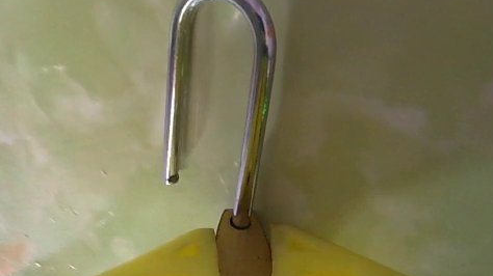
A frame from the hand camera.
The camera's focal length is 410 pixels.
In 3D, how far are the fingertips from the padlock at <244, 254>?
0.007 metres.
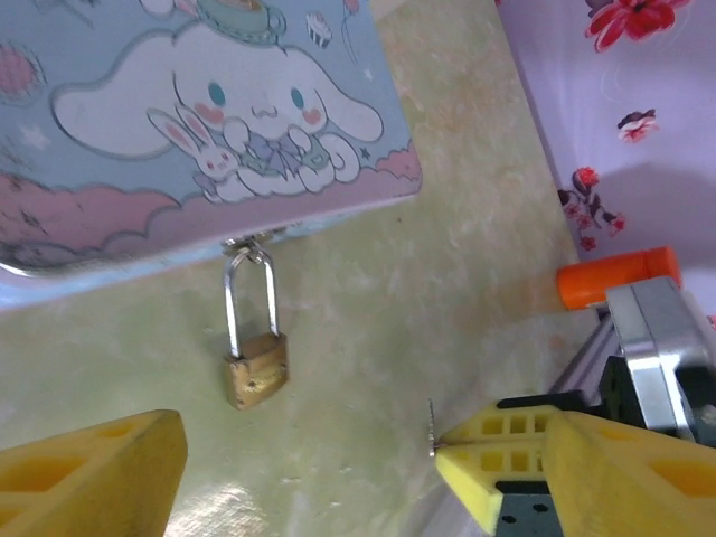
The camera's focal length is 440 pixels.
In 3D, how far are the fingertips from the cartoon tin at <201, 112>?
0.101 metres.
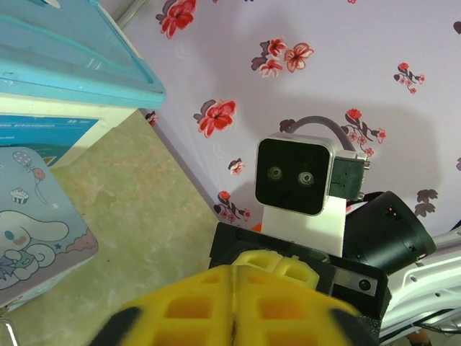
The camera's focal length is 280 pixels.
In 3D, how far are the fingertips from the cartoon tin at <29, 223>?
0.221 metres.
